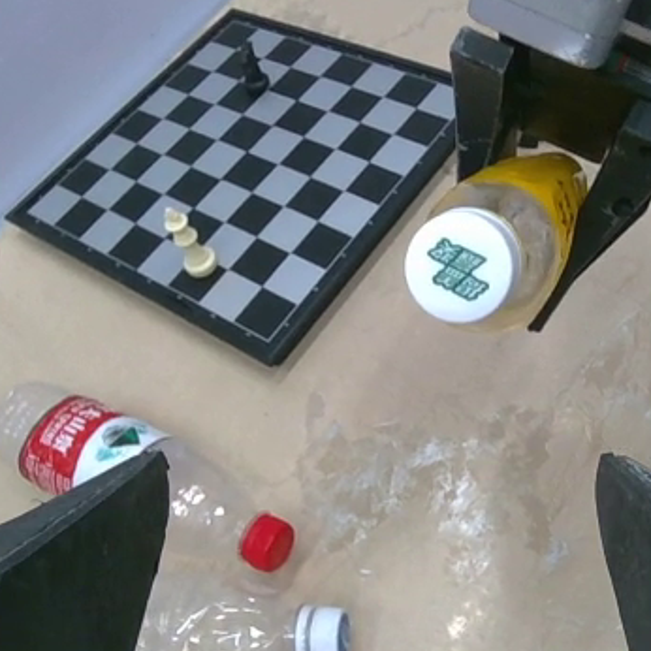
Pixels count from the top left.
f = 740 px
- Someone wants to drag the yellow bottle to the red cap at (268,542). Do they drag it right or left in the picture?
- left
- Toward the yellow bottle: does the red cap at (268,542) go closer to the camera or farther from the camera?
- closer
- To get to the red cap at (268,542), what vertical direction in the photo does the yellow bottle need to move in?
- down
